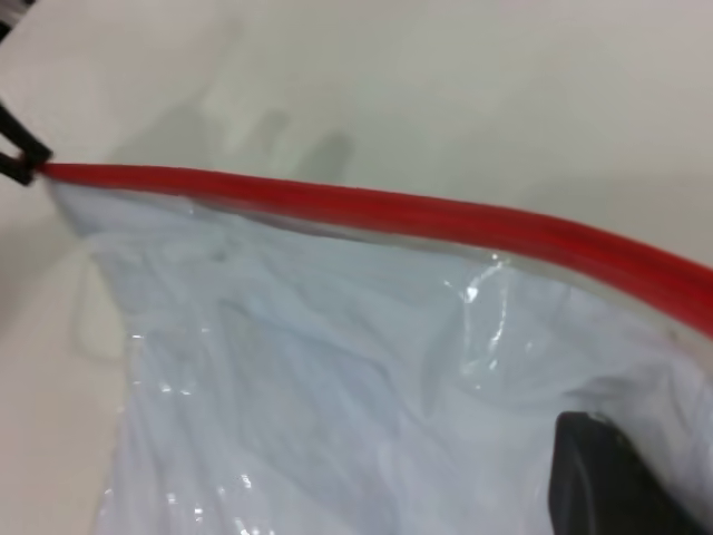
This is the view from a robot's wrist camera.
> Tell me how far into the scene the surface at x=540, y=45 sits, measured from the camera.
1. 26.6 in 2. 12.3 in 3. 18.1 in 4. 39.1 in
2
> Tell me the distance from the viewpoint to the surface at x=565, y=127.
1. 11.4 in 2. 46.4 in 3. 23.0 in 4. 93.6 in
1
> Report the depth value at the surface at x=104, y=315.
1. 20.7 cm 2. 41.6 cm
2
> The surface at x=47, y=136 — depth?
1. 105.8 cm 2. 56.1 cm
2
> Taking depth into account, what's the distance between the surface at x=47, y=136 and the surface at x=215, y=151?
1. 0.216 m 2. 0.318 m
1
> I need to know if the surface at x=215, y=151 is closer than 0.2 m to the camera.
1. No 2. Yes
1
